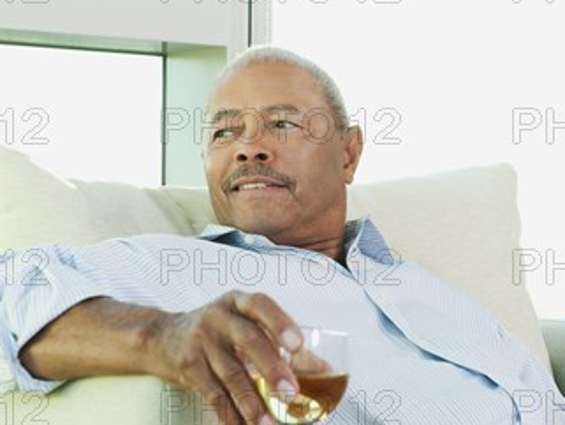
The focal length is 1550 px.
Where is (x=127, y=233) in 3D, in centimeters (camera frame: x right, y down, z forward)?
(-21, 3, 209)

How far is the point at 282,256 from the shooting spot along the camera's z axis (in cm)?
203

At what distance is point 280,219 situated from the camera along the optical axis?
7.12ft

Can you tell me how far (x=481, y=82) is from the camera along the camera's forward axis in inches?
142

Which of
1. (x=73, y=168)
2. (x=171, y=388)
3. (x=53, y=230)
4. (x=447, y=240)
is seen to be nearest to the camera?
(x=171, y=388)

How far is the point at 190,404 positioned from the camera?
1367 millimetres

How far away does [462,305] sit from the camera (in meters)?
2.22

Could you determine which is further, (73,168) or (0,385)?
(73,168)

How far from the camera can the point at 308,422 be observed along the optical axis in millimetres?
1325

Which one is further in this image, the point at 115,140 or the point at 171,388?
the point at 115,140

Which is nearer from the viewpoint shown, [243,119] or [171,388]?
[171,388]

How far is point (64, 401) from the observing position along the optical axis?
1.46 meters

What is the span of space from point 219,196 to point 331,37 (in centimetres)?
119

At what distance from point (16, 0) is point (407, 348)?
3.91ft

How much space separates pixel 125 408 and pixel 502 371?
0.77 meters

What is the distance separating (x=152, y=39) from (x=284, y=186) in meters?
0.88

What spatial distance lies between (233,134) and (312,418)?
926 millimetres

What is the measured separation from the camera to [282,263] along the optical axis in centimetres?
200

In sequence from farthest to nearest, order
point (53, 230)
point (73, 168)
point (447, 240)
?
1. point (73, 168)
2. point (447, 240)
3. point (53, 230)

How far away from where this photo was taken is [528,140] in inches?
146

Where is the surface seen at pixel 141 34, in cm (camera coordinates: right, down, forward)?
(-27, -34, 295)

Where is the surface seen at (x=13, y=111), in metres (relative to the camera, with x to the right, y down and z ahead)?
(-0.52, -0.19, 3.00)

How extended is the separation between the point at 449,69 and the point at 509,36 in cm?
22
